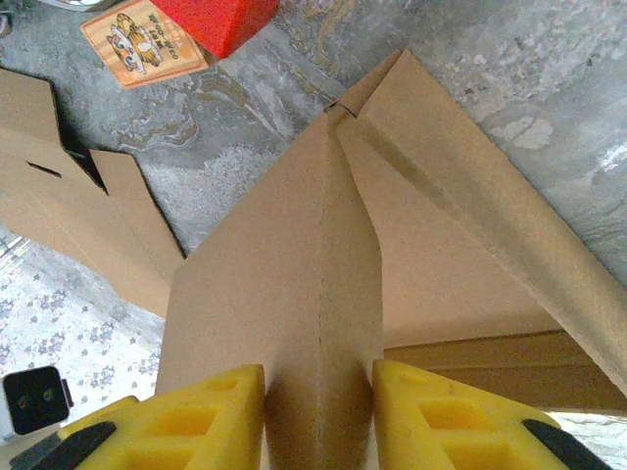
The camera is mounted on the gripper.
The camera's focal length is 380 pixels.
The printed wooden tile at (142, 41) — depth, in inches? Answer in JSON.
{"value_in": 5.7}
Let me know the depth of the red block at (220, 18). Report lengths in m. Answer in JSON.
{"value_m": 0.104}
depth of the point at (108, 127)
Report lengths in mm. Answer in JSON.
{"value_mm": 233}
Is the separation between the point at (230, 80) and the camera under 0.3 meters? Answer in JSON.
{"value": true}
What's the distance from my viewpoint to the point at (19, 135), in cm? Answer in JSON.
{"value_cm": 25.5}
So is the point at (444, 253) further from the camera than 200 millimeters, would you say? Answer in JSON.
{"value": false}
